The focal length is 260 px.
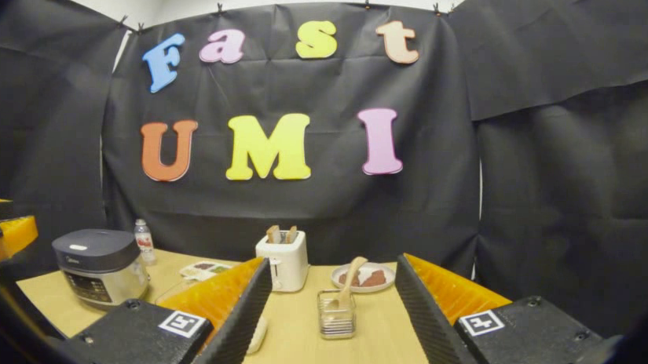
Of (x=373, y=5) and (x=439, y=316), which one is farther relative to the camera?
(x=373, y=5)

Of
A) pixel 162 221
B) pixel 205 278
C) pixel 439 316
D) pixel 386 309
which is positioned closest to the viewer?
pixel 439 316

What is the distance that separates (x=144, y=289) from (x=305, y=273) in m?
0.502

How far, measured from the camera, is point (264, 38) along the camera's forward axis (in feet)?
3.300

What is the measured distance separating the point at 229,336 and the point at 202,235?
106.6 cm

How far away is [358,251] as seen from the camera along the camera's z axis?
1021 millimetres

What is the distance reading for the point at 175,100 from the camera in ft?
3.267

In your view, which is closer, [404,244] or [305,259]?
[305,259]

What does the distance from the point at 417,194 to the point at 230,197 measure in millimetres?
783

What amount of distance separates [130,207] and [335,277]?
3.331 feet

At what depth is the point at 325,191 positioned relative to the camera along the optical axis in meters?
1.011

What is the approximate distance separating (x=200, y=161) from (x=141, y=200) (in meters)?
0.388

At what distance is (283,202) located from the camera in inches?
39.82

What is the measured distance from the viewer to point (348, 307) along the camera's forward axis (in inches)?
18.11

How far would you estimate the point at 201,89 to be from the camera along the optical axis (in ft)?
3.291

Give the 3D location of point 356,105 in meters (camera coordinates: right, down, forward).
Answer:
(0.137, -0.367, 1.022)

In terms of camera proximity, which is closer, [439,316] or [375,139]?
[439,316]

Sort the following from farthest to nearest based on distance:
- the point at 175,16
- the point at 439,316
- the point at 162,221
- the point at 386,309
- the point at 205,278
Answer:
the point at 175,16, the point at 162,221, the point at 205,278, the point at 386,309, the point at 439,316

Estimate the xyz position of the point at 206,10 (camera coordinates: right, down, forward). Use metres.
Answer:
(-0.699, -1.113, 1.031)

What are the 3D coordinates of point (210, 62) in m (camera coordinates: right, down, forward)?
(-0.550, -0.638, 0.999)

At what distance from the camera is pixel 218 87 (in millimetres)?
1009

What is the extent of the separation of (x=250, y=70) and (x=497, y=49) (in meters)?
1.122

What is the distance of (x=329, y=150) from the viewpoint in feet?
3.353
